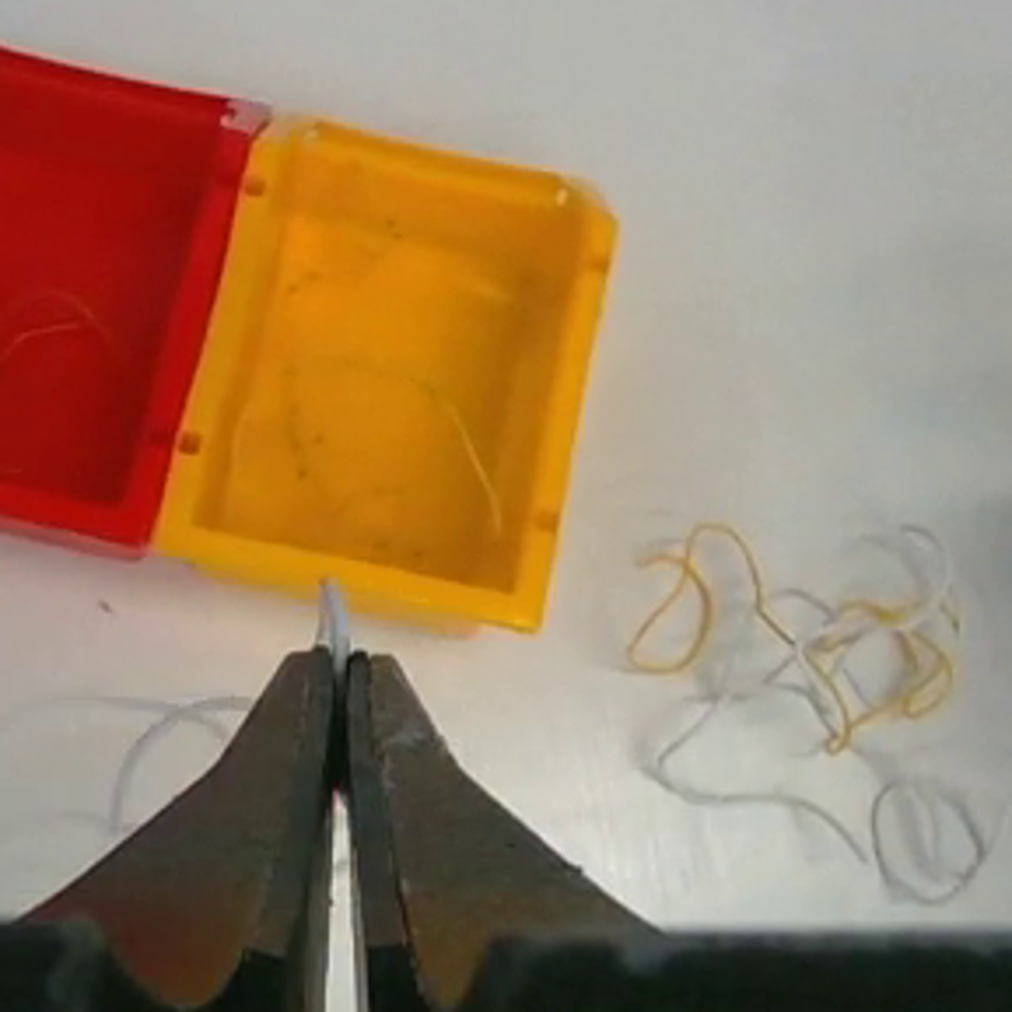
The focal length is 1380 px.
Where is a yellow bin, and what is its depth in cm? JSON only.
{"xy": [383, 414], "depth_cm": 50.4}
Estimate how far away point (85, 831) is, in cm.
46.0
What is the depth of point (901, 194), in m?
0.539
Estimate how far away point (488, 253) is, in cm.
51.5
